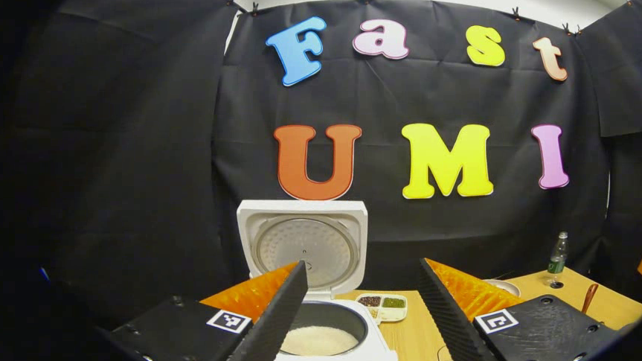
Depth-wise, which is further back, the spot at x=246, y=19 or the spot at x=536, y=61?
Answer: The spot at x=246, y=19
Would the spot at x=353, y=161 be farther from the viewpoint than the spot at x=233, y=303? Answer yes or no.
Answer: Yes
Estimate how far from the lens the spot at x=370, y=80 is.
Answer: About 29.2 in
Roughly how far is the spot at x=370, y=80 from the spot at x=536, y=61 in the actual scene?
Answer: About 29.2 in
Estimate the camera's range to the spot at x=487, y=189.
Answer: About 26.2 in
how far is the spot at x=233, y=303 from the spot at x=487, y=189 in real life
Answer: About 32.8 in
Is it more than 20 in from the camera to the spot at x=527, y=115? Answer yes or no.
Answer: Yes
